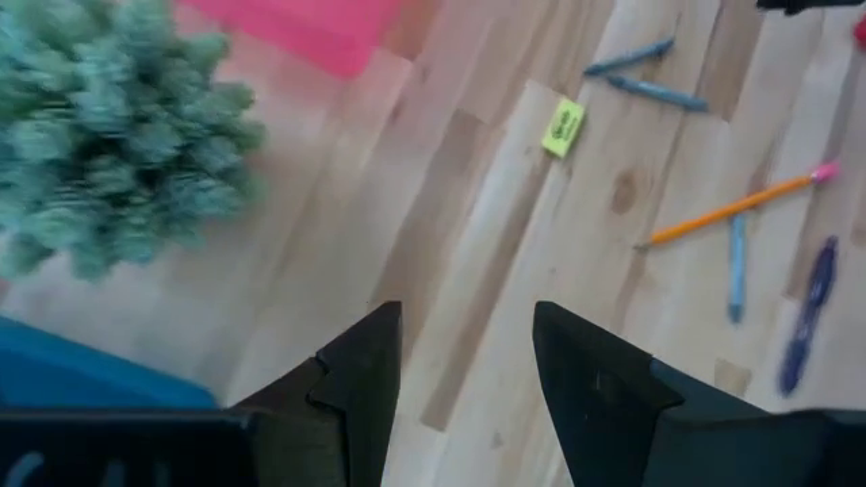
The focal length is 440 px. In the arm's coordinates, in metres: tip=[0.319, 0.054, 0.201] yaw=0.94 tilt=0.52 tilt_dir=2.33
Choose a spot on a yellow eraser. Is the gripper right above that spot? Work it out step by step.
Yellow eraser: pixel (560, 134)
Where the gripper would land: (420, 322)
Gap right in the picture ~ 0.109 m
Gap up in the picture ~ 0.147 m
Picture right, in the arm's axes = (cos(yaw), sin(yaw)) = (cos(0.94), sin(0.94)) = (0.590, 0.808)
Picture up, in the arm's axes = (-sin(yaw), cos(yaw)) = (-0.808, 0.590)
Move = gap right * picture right + gap up * picture up = 0.109 * (0.590, 0.808) + 0.147 * (-0.808, 0.590) = (-0.054, 0.175) m
Goal = tip + move = (0.319, 0.054) + (-0.054, 0.175) = (0.265, 0.229) m
Length of the move = sqrt((-0.054)**2 + 0.175**2) = 0.183 m
Lined up (within 0.02 m)? 0.183 >= 0.02, so no
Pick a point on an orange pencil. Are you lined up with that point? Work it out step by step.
Orange pencil: pixel (828, 169)
Where the gripper would land: (420, 322)
Gap right in the picture ~ 0.344 m
Gap up in the picture ~ 0.127 m
Picture right, in the arm's axes = (cos(yaw), sin(yaw)) = (cos(0.94), sin(0.94)) = (0.590, 0.808)
Picture up, in the arm's axes = (-sin(yaw), cos(yaw)) = (-0.808, 0.590)
Move = gap right * picture right + gap up * picture up = 0.344 * (0.590, 0.808) + 0.127 * (-0.808, 0.590) = (0.100, 0.353) m
Goal = tip + move = (0.319, 0.054) + (0.100, 0.353) = (0.419, 0.407) m
Length of the move = sqrt(0.100**2 + 0.353**2) = 0.367 m
Lined up (within 0.02 m)? 0.367 >= 0.02, so no
